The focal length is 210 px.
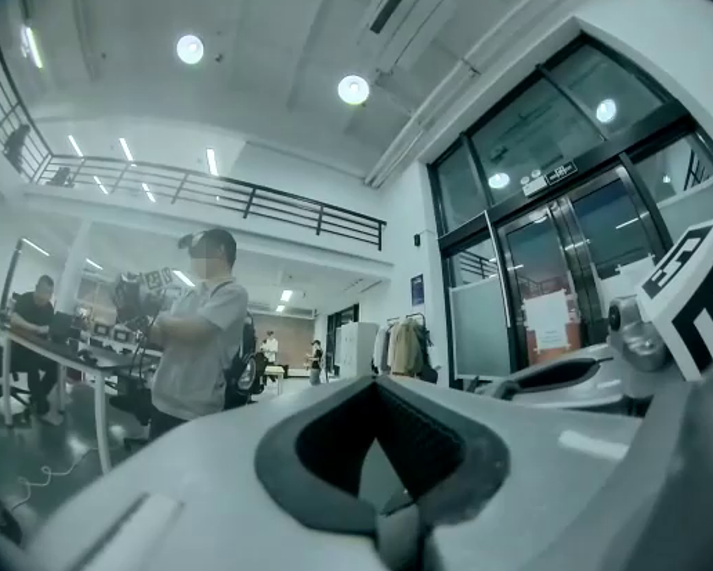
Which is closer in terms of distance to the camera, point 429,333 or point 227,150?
point 429,333

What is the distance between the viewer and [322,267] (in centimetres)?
336.6

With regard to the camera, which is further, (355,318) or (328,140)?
(355,318)

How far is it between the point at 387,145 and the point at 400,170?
0.889m

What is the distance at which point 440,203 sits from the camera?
3188mm

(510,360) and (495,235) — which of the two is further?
(495,235)

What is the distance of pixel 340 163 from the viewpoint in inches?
154.24

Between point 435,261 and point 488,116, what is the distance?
2481 mm

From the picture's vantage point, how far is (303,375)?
649.5 centimetres

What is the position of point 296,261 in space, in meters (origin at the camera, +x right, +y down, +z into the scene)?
(-0.943, -0.362, 3.190)

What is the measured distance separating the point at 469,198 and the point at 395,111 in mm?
2389

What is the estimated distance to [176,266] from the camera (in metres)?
3.417

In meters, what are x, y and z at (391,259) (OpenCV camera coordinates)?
(0.638, -0.476, 3.708)

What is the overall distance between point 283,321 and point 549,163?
7091mm

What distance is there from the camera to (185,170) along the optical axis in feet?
9.020

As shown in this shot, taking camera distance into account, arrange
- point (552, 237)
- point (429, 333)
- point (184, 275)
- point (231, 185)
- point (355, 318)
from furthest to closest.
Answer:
point (355, 318), point (184, 275), point (231, 185), point (429, 333), point (552, 237)

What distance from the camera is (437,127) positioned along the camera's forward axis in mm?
2768

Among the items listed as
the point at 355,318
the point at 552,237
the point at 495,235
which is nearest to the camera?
the point at 552,237

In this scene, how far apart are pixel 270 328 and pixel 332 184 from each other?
467.9 cm

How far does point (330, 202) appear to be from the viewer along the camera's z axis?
3.807m

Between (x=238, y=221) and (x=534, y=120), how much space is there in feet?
14.178

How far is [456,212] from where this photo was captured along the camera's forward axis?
289.5cm

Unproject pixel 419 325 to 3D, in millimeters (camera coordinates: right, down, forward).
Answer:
(795, 519, 2564)
